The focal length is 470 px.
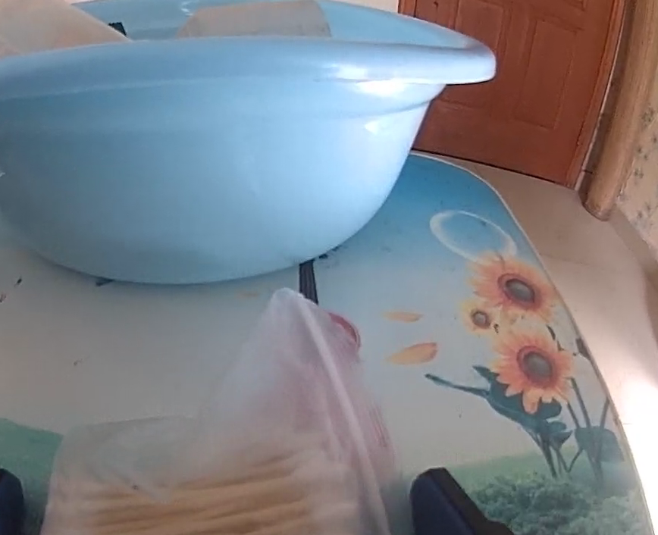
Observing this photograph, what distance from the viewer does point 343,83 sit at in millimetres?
112

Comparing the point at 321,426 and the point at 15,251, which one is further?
the point at 15,251

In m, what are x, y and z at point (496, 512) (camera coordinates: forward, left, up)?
(0.116, -0.052, -0.067)

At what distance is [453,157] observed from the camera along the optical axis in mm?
1777

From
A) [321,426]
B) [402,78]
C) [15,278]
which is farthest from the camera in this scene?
[15,278]

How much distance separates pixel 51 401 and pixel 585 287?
145.1 centimetres

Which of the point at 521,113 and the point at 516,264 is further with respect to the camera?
the point at 521,113

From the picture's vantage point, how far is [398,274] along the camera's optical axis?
19.8 centimetres

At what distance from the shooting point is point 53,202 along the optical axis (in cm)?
12.4

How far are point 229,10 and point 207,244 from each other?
10.1 cm

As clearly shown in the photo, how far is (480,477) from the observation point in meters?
0.125

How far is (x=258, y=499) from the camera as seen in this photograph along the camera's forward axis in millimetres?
107

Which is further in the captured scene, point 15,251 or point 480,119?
point 480,119

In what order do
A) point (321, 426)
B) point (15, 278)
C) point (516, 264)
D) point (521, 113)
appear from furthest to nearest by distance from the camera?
point (521, 113)
point (516, 264)
point (15, 278)
point (321, 426)

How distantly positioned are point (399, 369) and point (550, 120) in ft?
6.102

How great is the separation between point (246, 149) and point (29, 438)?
10.3 centimetres

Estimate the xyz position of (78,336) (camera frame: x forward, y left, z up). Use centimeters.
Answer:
(14.1, 8.5, -2.2)

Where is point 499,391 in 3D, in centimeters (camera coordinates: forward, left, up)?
(15.4, -6.2, -4.1)

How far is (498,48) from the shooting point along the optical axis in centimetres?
150.2

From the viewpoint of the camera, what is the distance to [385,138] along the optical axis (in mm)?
151

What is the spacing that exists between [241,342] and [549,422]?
4.46 inches

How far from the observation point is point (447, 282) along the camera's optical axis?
20.0 centimetres

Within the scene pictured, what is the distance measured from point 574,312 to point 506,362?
1181 millimetres
